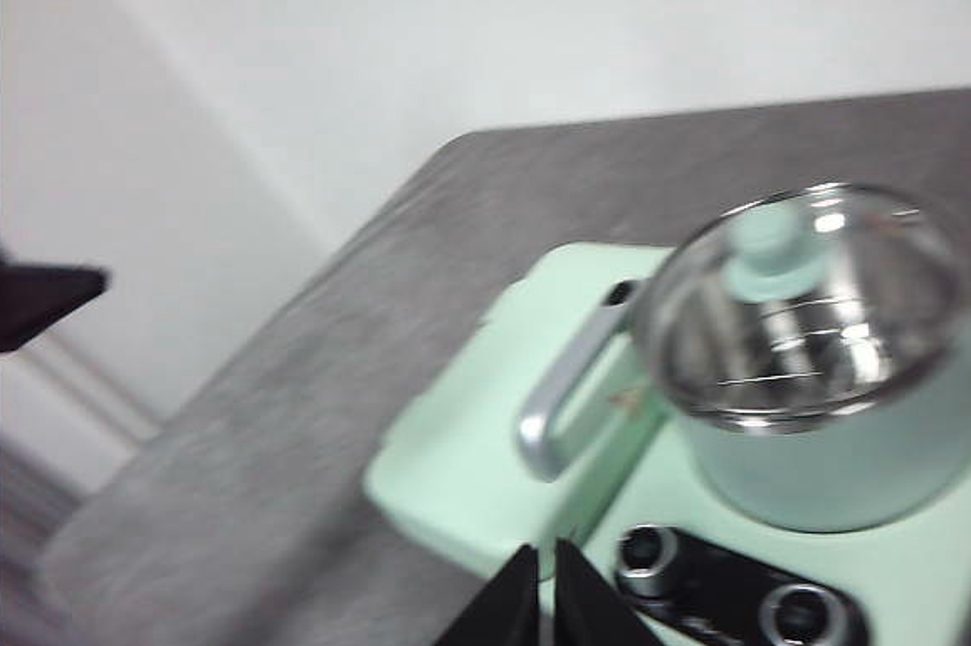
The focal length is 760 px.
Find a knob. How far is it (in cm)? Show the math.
Position in the image: (803, 616)
Edges: (761, 630), (850, 630)
Apparent span = 850 − 761 = 89 px
True span ≈ 3.7 cm
Distance from the camera = focal length × true span / apparent span = 760 × 3.7 / 89 = 31.6 cm
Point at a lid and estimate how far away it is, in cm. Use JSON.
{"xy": [818, 297], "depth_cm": 34.2}
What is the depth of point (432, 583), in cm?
53.5
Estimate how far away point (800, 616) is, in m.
0.330
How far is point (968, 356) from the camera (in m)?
0.319
